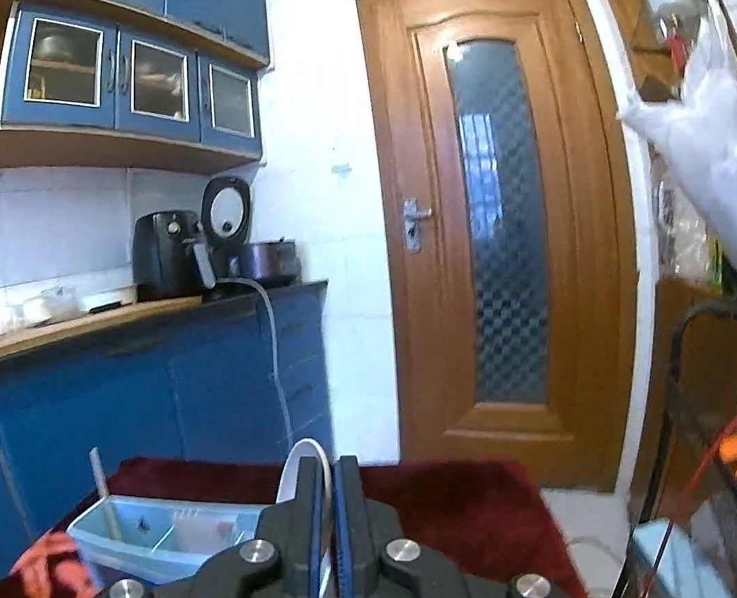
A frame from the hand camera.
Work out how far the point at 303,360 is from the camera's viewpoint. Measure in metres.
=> It's about 1.502 metres away.
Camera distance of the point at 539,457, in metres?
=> The point at 539,457 sits about 1.363 metres away.
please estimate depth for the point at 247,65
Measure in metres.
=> 1.525 metres from the camera.
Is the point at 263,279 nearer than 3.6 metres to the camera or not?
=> Yes
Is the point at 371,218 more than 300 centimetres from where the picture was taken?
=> No
